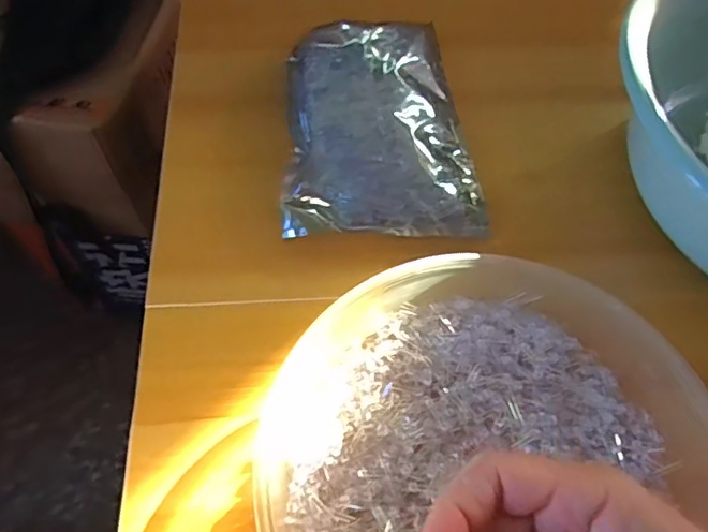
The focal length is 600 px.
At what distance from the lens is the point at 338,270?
1.260ft

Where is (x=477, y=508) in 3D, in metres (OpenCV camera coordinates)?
(0.044, 0.087, 0.214)

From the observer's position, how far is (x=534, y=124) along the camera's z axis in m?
0.443

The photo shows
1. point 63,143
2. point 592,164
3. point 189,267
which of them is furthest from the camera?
point 63,143

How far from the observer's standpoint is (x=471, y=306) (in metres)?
0.349

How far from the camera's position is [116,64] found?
1.792 feet

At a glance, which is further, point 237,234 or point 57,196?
point 57,196

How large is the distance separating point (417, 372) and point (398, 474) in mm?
57

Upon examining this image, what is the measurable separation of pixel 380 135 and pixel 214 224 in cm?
12.4

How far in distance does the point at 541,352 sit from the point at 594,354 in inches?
1.33

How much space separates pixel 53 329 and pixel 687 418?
0.917 meters

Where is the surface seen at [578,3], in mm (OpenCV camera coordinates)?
(172, -200, 458)

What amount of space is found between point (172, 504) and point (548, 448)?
7.92 inches

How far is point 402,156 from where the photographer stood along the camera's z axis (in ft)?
1.305

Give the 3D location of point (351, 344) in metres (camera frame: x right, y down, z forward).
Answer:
(-0.002, 0.044, 0.337)

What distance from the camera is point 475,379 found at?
335 mm

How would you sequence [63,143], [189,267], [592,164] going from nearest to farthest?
[189,267] → [592,164] → [63,143]

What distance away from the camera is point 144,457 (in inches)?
12.56

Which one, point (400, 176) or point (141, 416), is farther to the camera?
point (400, 176)

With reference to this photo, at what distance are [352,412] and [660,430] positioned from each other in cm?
16.7

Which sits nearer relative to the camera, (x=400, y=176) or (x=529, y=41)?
(x=400, y=176)

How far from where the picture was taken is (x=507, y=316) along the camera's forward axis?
1.139 feet

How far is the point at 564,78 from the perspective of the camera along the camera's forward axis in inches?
17.32
